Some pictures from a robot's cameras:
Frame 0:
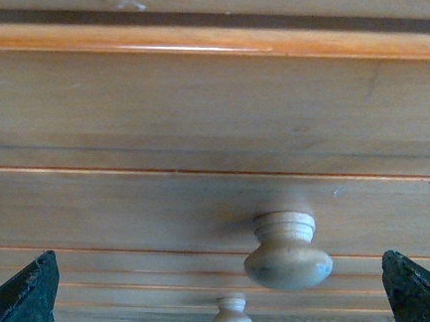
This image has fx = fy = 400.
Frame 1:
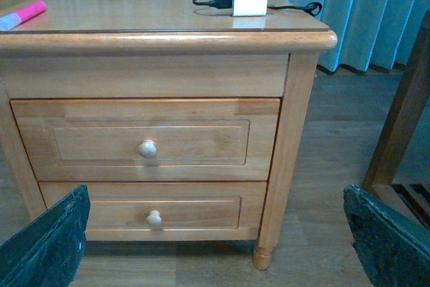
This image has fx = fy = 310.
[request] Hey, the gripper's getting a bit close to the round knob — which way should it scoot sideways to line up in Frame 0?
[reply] Right
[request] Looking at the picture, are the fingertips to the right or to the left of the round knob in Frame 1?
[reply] Right
